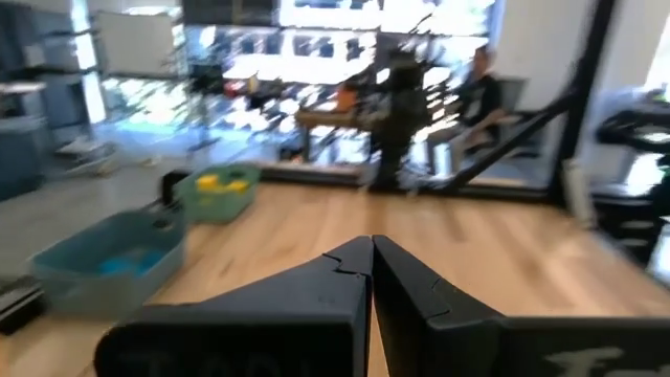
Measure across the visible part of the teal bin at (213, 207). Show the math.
Physical size: about 14.6 cm
Edges: (178, 197), (256, 191)
Size in pixels = sqrt((256 - 178)^2 + (197 - 191)^2) = 78 px
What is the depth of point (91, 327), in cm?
32.8
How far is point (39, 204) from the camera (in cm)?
262.8
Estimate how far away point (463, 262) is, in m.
0.487
